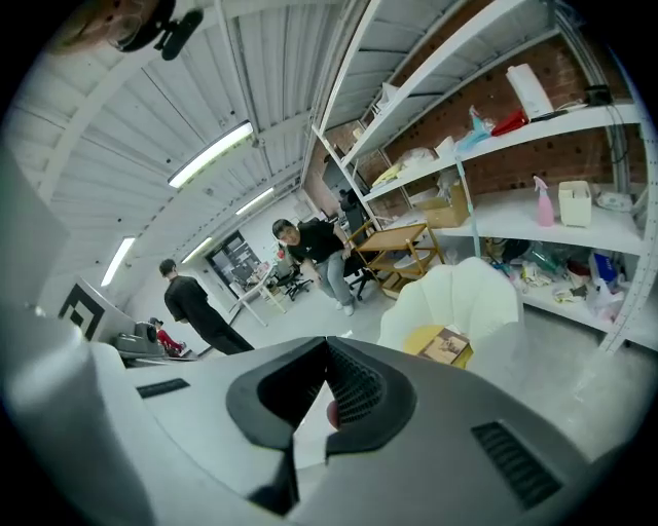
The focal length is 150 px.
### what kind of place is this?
An indoor workshop or office space

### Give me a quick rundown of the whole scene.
A gripper is in the foreground of a bright indoor workspace, with a white scallop-backed chair just beyond it and cluttered white shelving on the right. Two people in black tops are further back, near a wooden cart-like frame, desks and office chairs. Long strip lights hang from a white ribbed ceiling.

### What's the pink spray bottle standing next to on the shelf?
It's next to a cream-coloured plastic container.

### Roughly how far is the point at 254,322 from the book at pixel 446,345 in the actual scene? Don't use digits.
three hundred eighty centimetres

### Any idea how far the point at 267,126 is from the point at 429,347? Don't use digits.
three hundred thirty-one centimetres

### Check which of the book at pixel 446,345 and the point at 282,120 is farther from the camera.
the point at 282,120

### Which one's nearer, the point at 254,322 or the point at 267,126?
the point at 267,126

